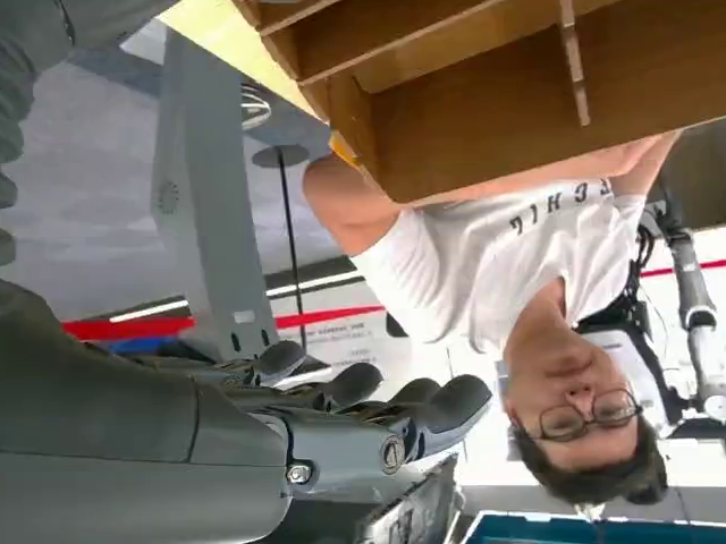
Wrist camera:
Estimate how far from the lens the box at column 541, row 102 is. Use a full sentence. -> The distance from the camera to the box at column 541, row 102 is 23.0 centimetres.
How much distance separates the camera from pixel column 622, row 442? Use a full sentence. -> Seen from the camera, pixel column 622, row 442 lies at a depth of 66.3 centimetres.
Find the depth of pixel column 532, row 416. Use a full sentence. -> Pixel column 532, row 416 sits 71.0 centimetres from the camera.
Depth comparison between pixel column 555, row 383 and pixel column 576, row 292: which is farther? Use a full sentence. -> Of the two, pixel column 555, row 383 and pixel column 576, row 292, the farther is pixel column 576, row 292.
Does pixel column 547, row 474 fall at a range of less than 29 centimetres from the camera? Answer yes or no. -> no
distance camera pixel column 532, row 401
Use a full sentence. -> The photo places pixel column 532, row 401 at a depth of 71.5 centimetres.
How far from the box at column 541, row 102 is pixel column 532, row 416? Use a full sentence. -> The estimated distance from the box at column 541, row 102 to pixel column 532, row 416 is 58.1 centimetres.
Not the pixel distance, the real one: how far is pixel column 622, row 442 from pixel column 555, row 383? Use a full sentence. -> In the real scene, pixel column 622, row 442 and pixel column 555, row 383 are separated by 10.9 centimetres, point to point.
